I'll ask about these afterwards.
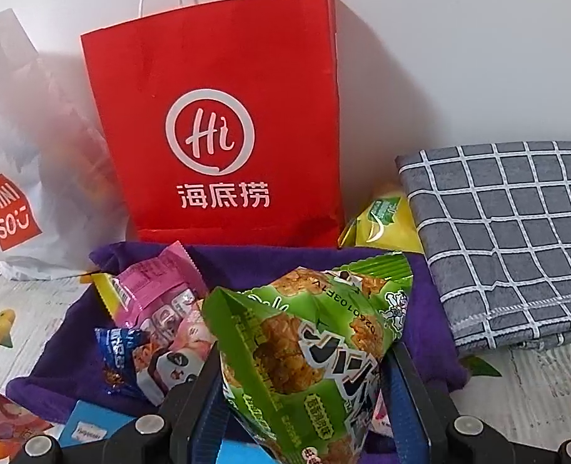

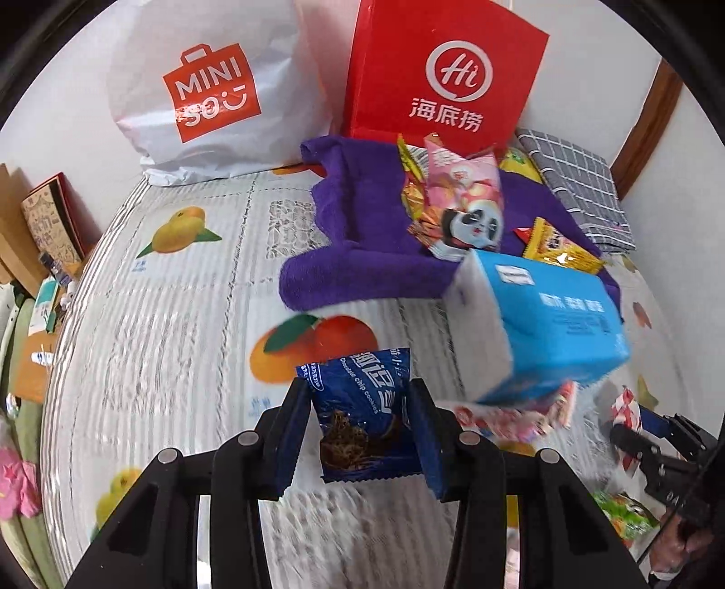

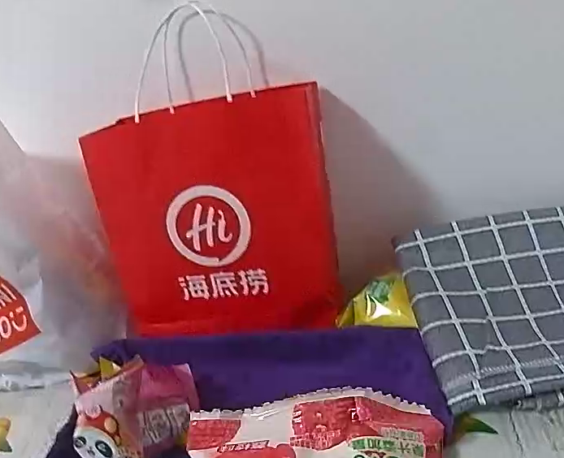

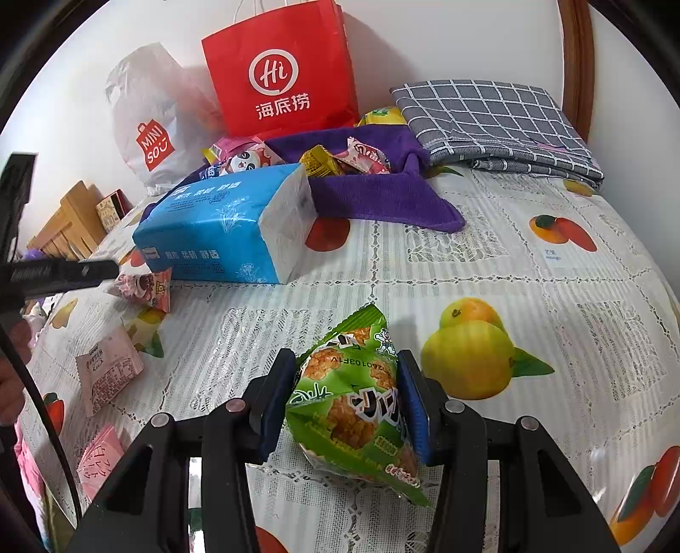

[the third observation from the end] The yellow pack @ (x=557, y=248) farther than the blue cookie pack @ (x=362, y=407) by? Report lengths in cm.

I'd say 11.5 centimeters.

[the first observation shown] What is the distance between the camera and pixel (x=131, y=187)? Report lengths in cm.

Maybe 38.1 centimeters.

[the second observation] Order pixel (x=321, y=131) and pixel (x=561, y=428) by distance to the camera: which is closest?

Pixel (x=561, y=428) is closest.

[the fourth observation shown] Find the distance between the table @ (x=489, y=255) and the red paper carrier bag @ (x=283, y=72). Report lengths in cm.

Straight line: 39.1 centimeters.

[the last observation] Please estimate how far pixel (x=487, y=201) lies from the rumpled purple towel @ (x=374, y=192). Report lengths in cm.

Roughly 11.8 centimeters in a straight line.

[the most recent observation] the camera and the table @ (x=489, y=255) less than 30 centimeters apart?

Yes.

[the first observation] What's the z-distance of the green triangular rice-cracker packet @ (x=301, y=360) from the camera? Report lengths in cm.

It's about 9.3 centimeters away.

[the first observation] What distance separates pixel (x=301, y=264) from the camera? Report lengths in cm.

Somewhere near 37.6 centimeters.

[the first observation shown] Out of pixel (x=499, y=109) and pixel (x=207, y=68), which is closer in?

That would be pixel (x=207, y=68).

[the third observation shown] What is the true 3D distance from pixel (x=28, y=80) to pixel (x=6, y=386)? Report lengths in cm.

approx 38.5 centimeters

